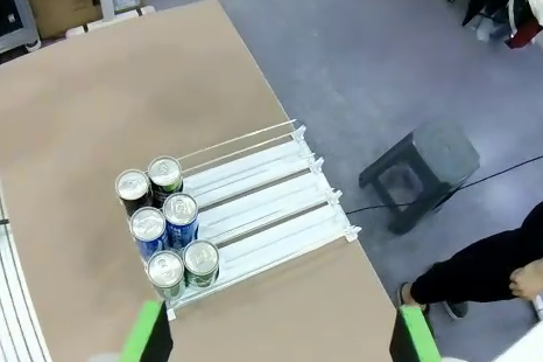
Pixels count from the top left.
Can you estimate how wide the dark stool actually is in m? A rough figure will do. Return JSON.
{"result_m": 0.30}

Which is more close to camera, the dispenser or the dark stool? Return JSON.
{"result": "dispenser"}

